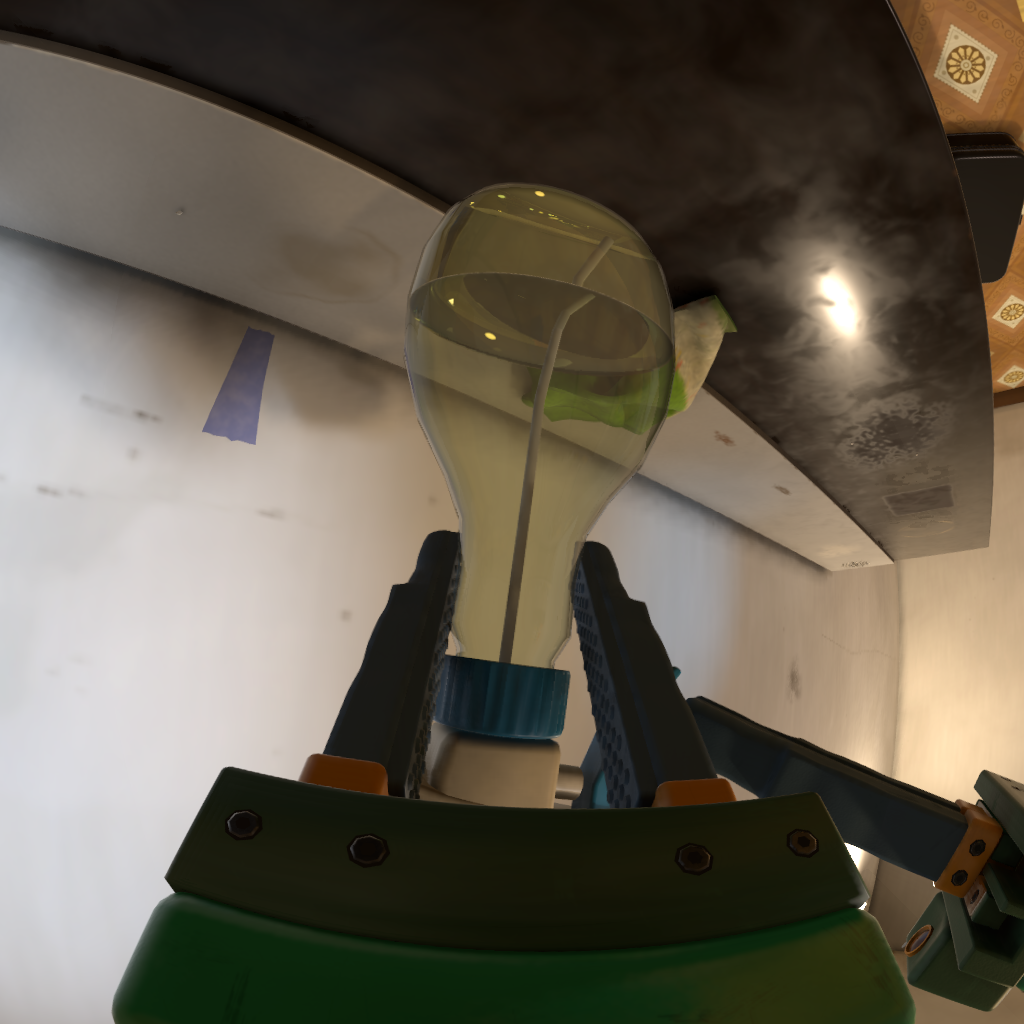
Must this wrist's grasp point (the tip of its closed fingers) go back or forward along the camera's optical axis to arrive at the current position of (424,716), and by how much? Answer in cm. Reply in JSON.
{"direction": "back", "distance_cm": 7.9}

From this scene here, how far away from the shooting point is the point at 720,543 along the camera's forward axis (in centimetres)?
70.4

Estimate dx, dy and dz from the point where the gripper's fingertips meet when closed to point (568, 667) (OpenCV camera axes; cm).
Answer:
(5.1, 12.9, 30.6)

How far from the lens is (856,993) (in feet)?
0.09

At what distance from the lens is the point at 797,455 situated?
1.605 ft

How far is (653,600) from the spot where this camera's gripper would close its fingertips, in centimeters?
44.6

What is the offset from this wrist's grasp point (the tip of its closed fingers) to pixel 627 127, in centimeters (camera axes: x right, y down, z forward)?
(4.8, -17.9, 1.2)

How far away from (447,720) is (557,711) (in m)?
0.03

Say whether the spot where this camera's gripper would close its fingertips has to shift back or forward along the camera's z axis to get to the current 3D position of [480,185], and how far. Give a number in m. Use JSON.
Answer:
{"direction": "forward", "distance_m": 0.053}

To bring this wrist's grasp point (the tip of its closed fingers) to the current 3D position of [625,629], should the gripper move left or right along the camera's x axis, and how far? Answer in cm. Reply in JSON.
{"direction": "right", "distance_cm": 2.4}

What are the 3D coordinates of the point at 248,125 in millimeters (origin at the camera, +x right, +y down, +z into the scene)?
(-117, -171, 169)

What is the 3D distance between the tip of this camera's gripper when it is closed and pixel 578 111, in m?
0.18

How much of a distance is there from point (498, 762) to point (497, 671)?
0.078 ft

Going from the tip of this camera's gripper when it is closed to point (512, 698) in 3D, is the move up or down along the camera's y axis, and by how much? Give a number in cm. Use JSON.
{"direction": "down", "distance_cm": 2.9}

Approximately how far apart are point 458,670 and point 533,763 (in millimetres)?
31

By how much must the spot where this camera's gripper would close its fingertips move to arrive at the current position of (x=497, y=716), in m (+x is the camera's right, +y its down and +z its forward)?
(-0.005, 0.033, -0.050)

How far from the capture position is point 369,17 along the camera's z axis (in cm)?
13.1

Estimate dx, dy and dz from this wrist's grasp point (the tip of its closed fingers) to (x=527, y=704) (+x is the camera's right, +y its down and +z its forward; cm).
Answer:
(0.2, 3.1, -4.7)

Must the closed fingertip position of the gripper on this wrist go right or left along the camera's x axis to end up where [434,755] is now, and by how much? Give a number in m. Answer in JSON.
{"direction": "left", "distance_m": 0.021}

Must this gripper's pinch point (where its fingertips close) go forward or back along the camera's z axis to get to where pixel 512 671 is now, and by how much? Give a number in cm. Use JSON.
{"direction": "back", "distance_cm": 4.6}
